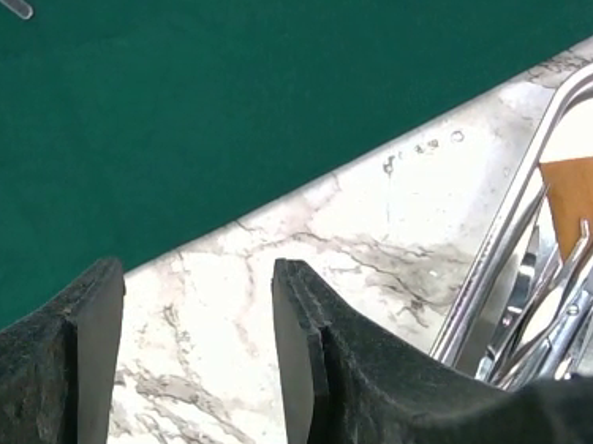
The point at (247, 436) lies at roughly 34.9 centimeters from the camera.
Relative to the camera, the point at (437, 304) sits at a depth of 32.2 centimeters.
Relative to the camera, the point at (315, 108) sits at a depth of 33.0 centimeters.
